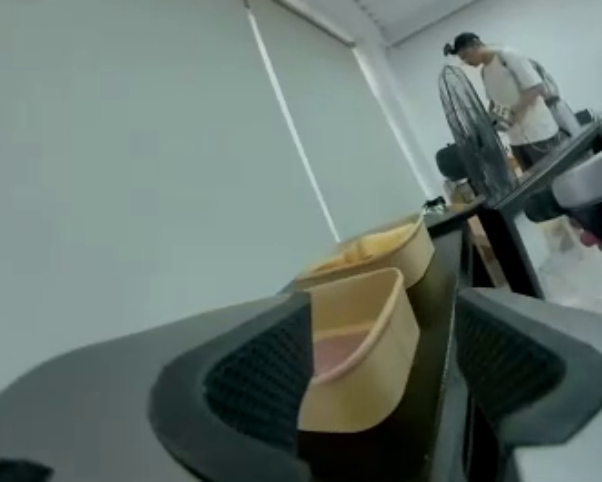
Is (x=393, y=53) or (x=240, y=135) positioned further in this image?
(x=393, y=53)

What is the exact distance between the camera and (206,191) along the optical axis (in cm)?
86.6

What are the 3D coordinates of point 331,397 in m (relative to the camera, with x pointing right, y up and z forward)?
(0.012, -0.081, 0.141)

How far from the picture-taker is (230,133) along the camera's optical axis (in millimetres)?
986

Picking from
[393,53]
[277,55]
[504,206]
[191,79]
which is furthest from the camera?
[393,53]

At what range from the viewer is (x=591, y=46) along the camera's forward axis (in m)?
1.43

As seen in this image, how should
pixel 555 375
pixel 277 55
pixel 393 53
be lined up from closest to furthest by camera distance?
pixel 555 375
pixel 277 55
pixel 393 53

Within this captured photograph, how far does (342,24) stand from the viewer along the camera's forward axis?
6.587 ft

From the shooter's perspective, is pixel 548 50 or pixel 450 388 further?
pixel 548 50

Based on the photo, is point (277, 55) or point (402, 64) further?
point (402, 64)

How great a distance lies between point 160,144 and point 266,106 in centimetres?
58.8

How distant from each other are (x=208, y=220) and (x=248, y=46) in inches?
36.14

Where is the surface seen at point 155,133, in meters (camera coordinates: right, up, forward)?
(-0.438, 0.282, 0.757)

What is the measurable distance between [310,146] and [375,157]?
876 mm

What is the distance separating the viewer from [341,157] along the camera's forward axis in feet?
5.34

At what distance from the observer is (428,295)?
227 millimetres

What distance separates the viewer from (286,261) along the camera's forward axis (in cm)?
106.5

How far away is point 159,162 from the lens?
2.484 feet

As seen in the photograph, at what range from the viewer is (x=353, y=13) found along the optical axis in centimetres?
206.8

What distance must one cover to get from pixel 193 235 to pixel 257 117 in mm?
609

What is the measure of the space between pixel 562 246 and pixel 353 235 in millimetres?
1189

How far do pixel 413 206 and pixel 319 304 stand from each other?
2406 mm

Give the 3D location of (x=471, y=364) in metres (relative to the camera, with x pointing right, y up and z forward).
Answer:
(0.055, -0.047, 0.084)
